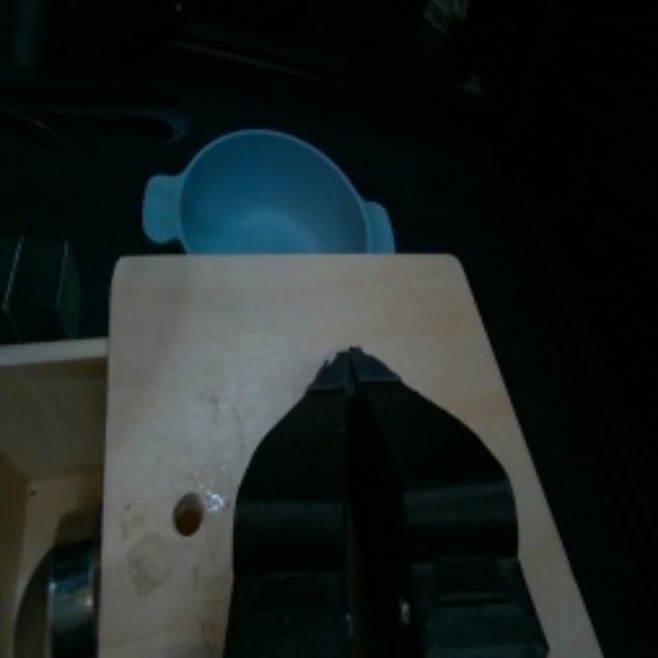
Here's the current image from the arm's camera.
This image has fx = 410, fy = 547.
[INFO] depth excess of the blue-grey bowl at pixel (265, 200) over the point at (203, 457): 19.8 centimetres
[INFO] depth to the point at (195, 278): 15.7 centimetres
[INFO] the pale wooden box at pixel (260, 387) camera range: 14.6 centimetres
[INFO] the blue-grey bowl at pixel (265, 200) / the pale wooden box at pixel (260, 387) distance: 20.7 centimetres
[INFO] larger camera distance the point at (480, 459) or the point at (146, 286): the point at (146, 286)
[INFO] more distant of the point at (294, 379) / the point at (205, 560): the point at (294, 379)
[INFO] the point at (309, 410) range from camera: 10.1 centimetres
